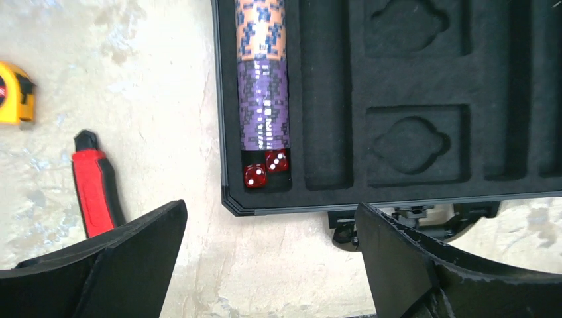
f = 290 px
The red die at pixel <254, 170> — how wide is it in reality in centimeters? Round it. Just the number.
Answer: 2
Could you work out the distance between the red die at pixel <254, 170> and the red-handled knife at pixel <92, 168> in centimeters? Round it. Just the number.
Answer: 15
distance from camera to the red die at pixel <254, 170> in centimeters? Round it. Just the number.
Answer: 24
